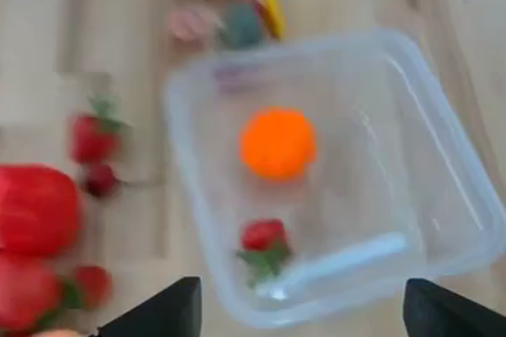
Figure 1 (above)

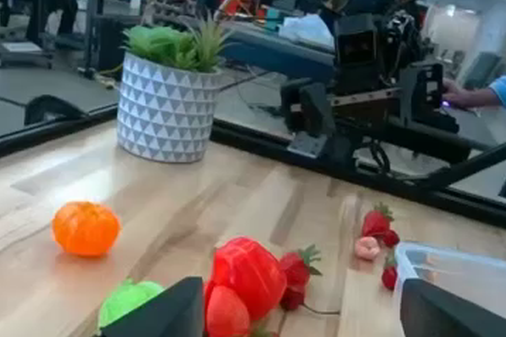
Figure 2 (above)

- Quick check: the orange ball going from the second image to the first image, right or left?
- Right
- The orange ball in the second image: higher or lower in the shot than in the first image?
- Lower
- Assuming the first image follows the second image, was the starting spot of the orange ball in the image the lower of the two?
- Yes
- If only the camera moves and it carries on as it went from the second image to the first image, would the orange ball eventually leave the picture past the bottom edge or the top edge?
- The top edge
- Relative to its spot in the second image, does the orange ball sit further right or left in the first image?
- Right
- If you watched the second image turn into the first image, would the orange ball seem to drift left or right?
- Right
